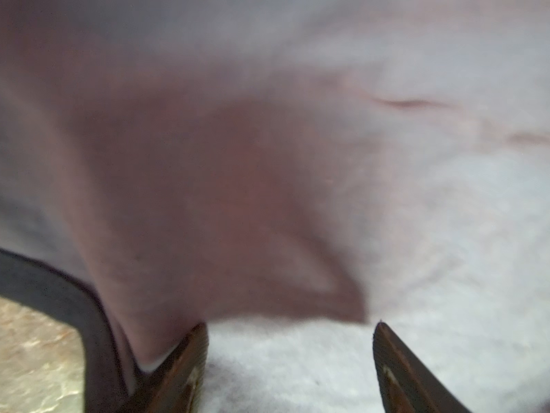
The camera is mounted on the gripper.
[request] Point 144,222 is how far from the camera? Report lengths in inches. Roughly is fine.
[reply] 3 inches
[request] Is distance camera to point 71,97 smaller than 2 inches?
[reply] no
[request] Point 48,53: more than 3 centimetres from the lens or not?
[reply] yes
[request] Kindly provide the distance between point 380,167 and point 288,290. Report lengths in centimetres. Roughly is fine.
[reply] 6 centimetres
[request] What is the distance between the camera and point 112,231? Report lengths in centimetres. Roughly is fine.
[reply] 9 centimetres
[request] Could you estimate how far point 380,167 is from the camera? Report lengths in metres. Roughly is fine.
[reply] 0.09 metres
